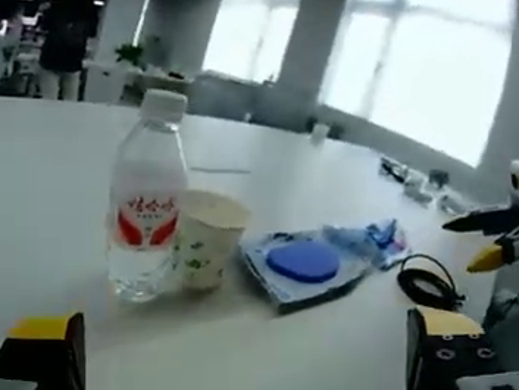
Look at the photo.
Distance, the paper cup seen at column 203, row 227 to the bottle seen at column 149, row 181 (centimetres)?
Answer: About 6.7cm
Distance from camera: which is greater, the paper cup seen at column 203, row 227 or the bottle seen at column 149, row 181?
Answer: The paper cup
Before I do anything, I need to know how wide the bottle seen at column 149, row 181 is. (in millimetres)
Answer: About 52mm
